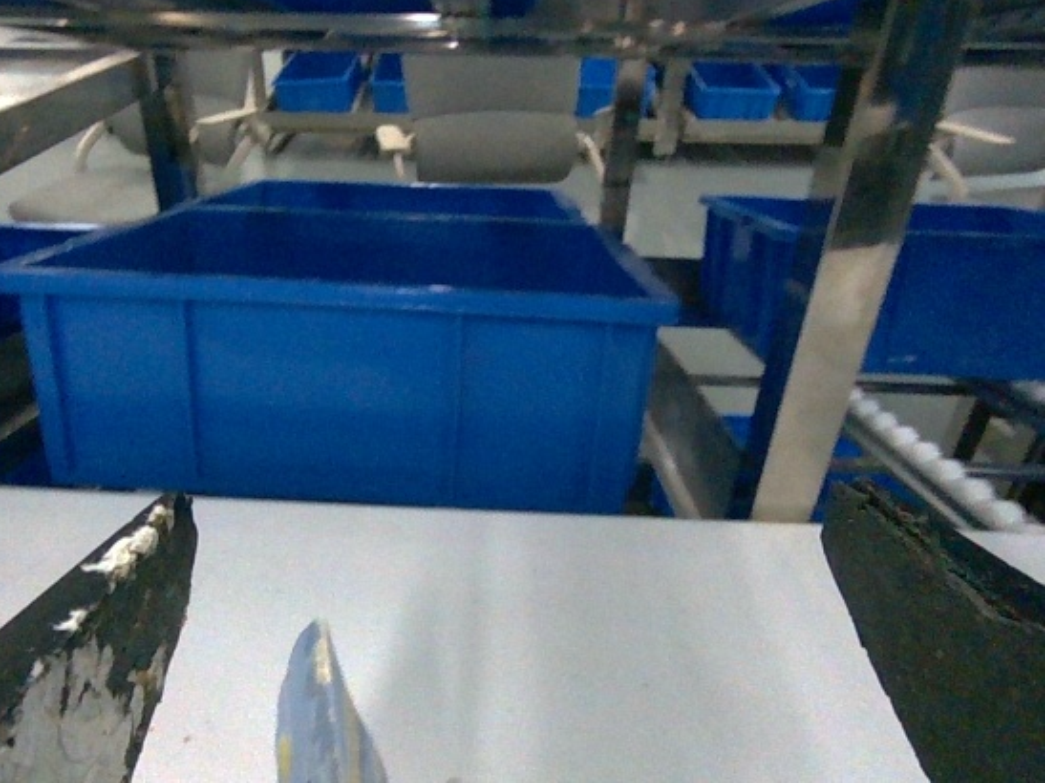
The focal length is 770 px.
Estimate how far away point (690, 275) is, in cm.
116.6
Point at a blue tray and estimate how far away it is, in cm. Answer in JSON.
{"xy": [440, 361], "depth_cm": 52.2}
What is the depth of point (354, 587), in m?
0.434
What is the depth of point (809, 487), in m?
0.471
